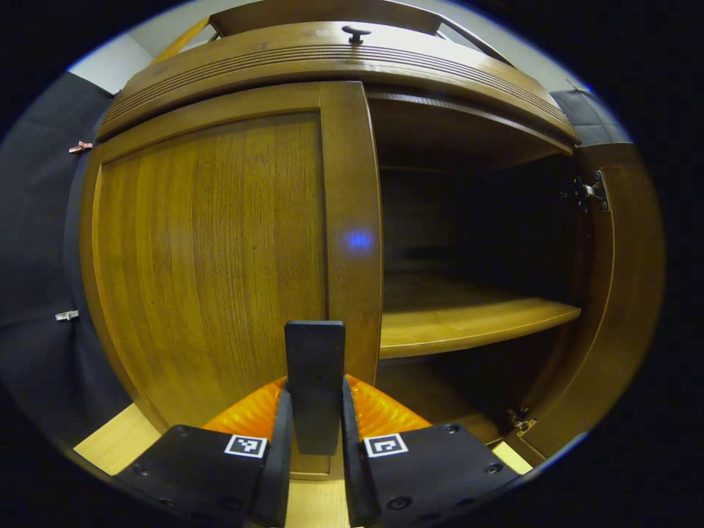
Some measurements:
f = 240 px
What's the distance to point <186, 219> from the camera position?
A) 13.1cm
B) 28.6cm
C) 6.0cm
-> A
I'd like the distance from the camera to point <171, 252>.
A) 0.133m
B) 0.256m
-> A
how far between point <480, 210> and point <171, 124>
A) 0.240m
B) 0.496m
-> B
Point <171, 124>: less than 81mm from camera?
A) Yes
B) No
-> B
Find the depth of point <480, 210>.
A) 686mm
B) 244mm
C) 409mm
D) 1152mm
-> C
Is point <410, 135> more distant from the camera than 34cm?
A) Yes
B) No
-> B
